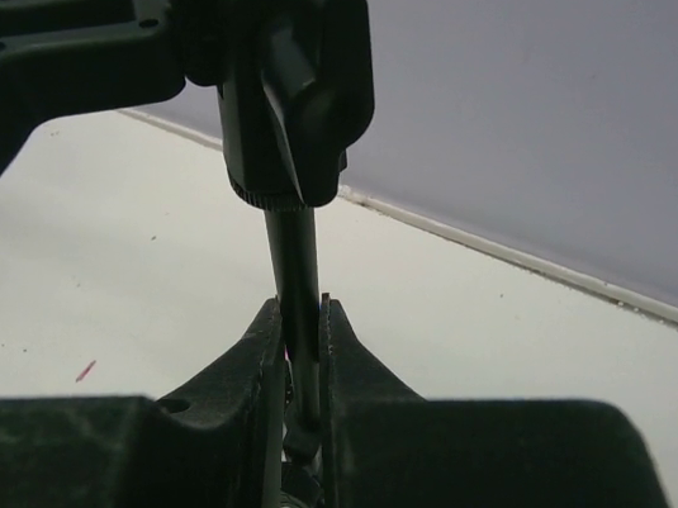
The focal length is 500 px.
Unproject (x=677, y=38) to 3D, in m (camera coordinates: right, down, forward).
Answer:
(0.198, -0.126, 0.292)

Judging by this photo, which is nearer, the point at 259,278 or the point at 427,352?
the point at 427,352

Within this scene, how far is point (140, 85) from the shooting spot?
84mm

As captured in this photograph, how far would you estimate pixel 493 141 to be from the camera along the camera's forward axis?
399 millimetres

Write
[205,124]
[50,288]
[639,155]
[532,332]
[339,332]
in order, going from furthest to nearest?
[205,124], [50,288], [532,332], [639,155], [339,332]

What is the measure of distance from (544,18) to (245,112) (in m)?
0.30

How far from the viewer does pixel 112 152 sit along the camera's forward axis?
54.7cm

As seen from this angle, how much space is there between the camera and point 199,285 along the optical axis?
42.6 centimetres

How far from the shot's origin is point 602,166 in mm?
368

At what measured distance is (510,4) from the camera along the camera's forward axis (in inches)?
12.73

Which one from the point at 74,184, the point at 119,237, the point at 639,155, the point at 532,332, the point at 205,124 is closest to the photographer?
the point at 639,155

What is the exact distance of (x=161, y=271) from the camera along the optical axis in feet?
1.43

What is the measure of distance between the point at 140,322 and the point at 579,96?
14.63 inches

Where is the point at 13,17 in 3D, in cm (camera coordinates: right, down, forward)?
(-5.9, -4.3, 8.7)

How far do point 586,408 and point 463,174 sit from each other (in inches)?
16.52

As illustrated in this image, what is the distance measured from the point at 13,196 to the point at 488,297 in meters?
0.48

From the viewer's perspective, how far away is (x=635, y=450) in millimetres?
33

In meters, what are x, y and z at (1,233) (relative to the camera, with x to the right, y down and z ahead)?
(-0.326, -0.020, 0.468)

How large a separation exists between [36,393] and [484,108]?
40.1cm

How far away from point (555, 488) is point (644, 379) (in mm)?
406

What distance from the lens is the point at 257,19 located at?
8.0 centimetres

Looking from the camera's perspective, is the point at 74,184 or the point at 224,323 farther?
the point at 74,184

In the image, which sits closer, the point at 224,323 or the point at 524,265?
the point at 224,323
